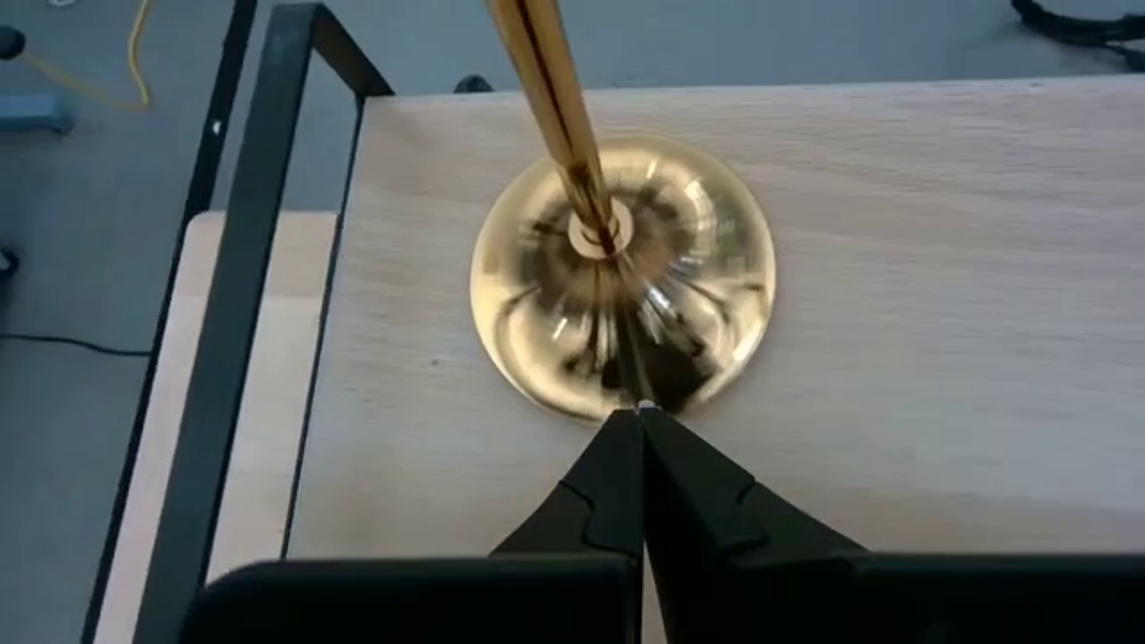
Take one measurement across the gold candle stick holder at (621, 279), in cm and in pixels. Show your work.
Real size ~ 6.3 cm
Edge pixels: (493, 204), (766, 222)
Size in pixels = sqrt((766 - 493)**2 + (222 - 204)**2) = 274 px
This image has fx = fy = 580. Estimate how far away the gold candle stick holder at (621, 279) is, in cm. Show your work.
Distance from the camera = focal length * real size / size in pixels = 580 * 6.3 / 274 = 13.3 cm
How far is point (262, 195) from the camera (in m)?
0.118
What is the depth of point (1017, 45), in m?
1.096
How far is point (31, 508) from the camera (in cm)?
128.7
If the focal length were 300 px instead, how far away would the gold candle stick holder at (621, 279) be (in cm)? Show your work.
Distance from the camera = focal length * real size / size in pixels = 300 * 6.3 / 274 = 6.9 cm
